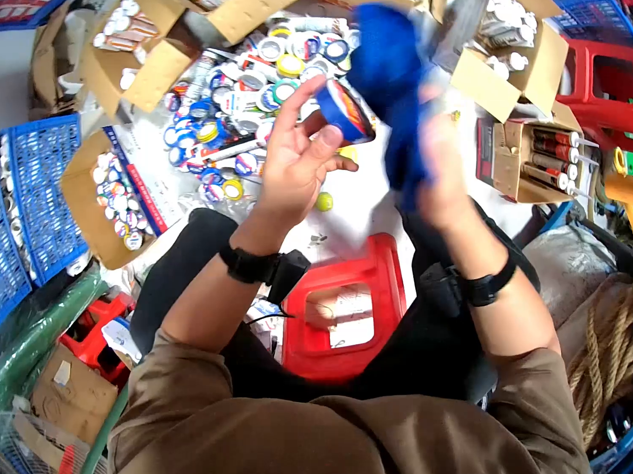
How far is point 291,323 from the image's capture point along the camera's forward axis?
2.181 feet

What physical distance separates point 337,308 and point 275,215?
845mm

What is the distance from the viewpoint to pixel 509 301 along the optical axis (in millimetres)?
214

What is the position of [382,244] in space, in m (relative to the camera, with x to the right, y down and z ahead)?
(0.221, 0.025, 0.856)

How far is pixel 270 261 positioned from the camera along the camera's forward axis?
0.294 m

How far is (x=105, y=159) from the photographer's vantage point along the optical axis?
770 millimetres

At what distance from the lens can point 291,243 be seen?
0.932m

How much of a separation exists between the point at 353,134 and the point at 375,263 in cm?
59.6

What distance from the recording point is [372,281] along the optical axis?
713mm

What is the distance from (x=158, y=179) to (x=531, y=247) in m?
1.371

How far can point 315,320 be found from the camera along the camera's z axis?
3.493 ft

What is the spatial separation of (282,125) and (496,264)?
0.850 ft

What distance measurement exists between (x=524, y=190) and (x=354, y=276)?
572 mm

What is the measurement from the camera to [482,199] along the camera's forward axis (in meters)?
0.794

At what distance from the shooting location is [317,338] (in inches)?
41.86

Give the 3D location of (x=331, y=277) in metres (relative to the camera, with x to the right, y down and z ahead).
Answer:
(0.041, 0.112, 0.725)

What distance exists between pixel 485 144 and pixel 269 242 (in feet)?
2.484

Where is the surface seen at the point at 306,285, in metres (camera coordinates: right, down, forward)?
(-0.028, 0.134, 0.715)
